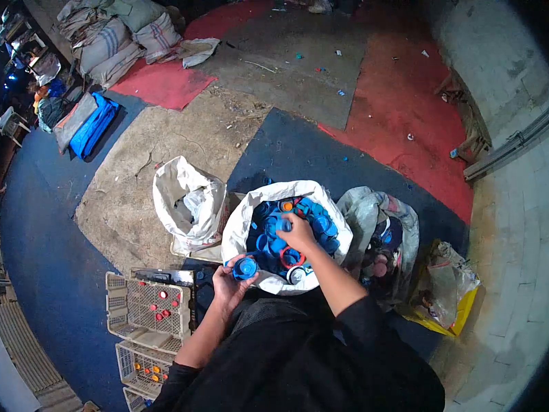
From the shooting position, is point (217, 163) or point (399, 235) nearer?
point (399, 235)

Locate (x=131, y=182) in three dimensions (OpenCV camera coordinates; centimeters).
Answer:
(-123.2, -21.1, 151.4)

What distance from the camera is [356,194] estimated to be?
88.4 cm

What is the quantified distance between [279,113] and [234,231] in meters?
1.447

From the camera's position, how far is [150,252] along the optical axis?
1392 mm

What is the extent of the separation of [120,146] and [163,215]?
1.451 metres

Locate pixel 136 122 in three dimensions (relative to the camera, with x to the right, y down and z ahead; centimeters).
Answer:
(-130.2, -80.9, 158.1)

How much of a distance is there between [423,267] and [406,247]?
0.271 m

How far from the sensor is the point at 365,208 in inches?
30.50

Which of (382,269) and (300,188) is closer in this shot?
(300,188)

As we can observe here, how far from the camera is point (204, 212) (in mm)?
749

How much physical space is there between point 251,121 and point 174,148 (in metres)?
0.697

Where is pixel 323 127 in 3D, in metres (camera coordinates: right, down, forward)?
(0.433, -0.681, 1.720)

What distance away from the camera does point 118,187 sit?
1.478 m

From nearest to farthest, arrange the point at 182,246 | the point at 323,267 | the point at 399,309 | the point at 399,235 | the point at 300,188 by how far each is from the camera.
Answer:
the point at 323,267 → the point at 300,188 → the point at 399,309 → the point at 399,235 → the point at 182,246

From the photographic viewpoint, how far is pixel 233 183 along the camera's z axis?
4.990 ft

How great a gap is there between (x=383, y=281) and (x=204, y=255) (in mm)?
933

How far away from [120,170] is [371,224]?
1.964 meters

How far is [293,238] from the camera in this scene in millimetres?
592

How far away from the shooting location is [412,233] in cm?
82.0

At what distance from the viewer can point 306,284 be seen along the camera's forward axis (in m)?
0.599

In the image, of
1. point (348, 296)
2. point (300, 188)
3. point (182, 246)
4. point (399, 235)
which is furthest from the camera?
point (182, 246)

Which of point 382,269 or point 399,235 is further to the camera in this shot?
point 399,235
